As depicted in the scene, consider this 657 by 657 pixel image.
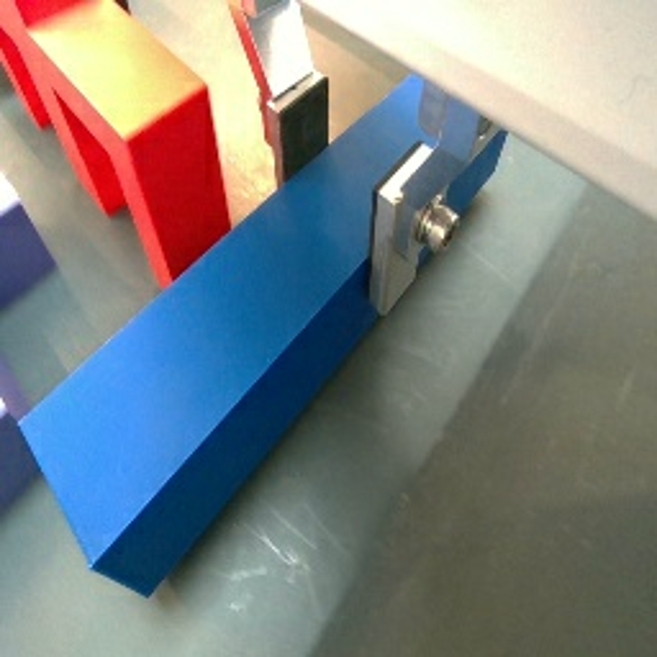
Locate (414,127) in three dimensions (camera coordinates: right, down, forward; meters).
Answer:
(0.035, -0.057, 0.150)

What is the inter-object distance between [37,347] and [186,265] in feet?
0.224

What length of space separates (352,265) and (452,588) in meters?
0.070

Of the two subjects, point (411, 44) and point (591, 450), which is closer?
point (411, 44)

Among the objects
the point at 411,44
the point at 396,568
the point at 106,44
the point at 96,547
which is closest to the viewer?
the point at 411,44

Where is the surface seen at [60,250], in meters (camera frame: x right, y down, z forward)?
(-0.121, -0.027, 0.183)

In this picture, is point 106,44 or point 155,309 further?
point 106,44

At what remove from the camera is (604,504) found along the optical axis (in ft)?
0.293

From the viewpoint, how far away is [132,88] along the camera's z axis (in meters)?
0.124

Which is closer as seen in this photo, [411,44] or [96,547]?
[411,44]

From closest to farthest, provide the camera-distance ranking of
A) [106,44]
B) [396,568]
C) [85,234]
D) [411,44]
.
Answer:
[411,44], [396,568], [106,44], [85,234]

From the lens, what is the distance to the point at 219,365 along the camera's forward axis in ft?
0.347

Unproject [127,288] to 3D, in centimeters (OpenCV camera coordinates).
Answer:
(-8.5, -1.3, 17.4)

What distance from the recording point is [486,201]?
0.202 metres

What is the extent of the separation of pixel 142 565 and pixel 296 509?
0.169 feet

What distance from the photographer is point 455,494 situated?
117mm

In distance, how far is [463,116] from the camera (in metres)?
0.096

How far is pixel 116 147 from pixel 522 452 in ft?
0.457

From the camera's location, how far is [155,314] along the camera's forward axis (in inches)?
4.43

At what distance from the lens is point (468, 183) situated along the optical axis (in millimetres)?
171

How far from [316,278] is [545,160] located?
167 mm

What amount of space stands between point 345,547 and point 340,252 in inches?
2.84

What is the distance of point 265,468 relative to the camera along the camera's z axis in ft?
0.467
